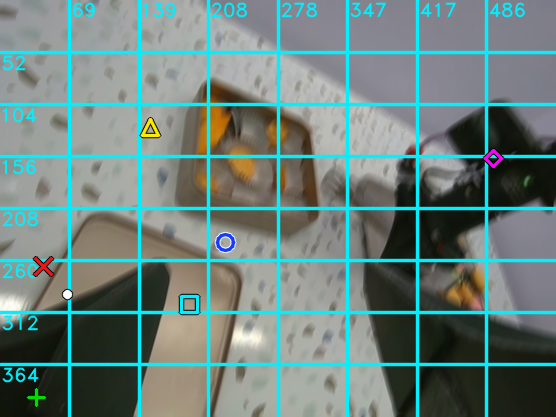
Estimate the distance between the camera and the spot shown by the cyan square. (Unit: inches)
~14.6 inches

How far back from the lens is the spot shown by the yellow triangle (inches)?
~17.4 inches

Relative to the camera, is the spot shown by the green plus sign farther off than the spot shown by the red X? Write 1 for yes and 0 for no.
0

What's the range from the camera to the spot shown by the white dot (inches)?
~12.2 inches

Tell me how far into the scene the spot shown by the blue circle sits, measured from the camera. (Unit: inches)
~17.0 inches

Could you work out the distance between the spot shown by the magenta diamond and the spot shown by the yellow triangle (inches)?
~16.2 inches

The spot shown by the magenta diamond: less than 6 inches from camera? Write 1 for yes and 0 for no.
0

